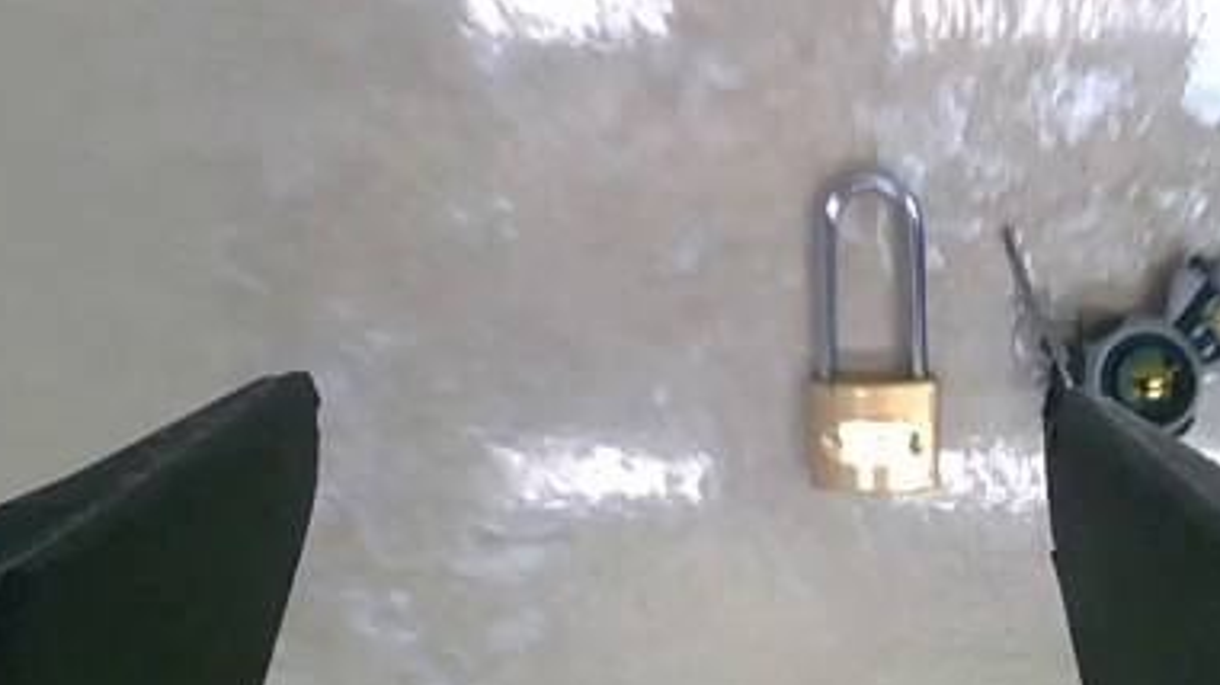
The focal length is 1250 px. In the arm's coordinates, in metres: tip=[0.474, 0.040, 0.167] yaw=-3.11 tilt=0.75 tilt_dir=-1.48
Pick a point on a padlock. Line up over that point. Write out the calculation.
Padlock: pixel (869, 417)
Where the gripper would land: (735, 247)
Gap right in the image ≈ 0.032 m
Gap up in the image ≈ -0.038 m
Image right, in the arm's axes = (cos(yaw), sin(yaw)) = (cos(-3.11), sin(-3.11)) = (-1.000, -0.032)
Image up, in the arm's axes = (-sin(yaw), cos(yaw)) = (0.032, -1.000)
Move = gap right × image right + gap up × image up = 0.032 × (-1.000, -0.032) + (-0.038) × (0.032, -1.000) = (-0.033, 0.037) m
Goal = tip + move = (0.474, 0.040) + (-0.033, 0.037) = (0.441, 0.077) m
Distance to move = √((-0.033)² + 0.037²) = 0.050 m
Lined up already (within 0.02 m)? 0.050 ≥ 0.02, so no
